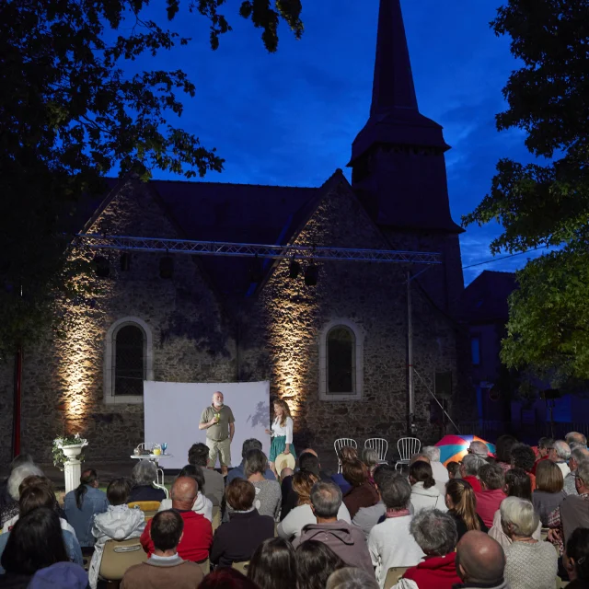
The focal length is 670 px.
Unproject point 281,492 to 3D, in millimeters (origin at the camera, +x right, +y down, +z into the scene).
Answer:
(-118, 1760, 5918)

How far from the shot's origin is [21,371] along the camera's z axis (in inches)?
645

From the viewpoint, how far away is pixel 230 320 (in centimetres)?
1816

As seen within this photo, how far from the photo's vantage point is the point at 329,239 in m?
19.2

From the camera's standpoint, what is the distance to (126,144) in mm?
7629

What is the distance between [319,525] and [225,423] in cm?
774

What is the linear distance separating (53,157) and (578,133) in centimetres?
797

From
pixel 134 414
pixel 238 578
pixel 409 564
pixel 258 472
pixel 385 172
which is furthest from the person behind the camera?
pixel 385 172

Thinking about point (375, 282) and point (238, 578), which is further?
point (375, 282)

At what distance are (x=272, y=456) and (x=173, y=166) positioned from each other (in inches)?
224

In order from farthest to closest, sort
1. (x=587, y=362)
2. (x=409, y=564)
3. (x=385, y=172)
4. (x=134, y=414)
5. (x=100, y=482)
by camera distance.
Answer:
(x=385, y=172) > (x=134, y=414) > (x=100, y=482) > (x=587, y=362) > (x=409, y=564)

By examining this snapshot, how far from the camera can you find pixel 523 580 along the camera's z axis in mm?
3781

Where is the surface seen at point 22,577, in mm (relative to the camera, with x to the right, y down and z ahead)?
(-1325, 1379, 3248)

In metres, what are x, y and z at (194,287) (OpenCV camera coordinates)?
(-2.70, -0.19, 18.05)

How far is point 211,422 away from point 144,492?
5.42 meters

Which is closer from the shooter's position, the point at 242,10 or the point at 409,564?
the point at 409,564

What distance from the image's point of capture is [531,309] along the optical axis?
1133 cm

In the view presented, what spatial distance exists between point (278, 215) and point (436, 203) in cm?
543

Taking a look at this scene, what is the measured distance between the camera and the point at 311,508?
4.68m

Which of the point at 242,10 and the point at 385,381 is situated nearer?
the point at 242,10

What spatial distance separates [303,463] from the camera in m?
6.25

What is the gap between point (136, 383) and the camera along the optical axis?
17.5 m

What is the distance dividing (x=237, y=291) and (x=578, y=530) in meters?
16.6
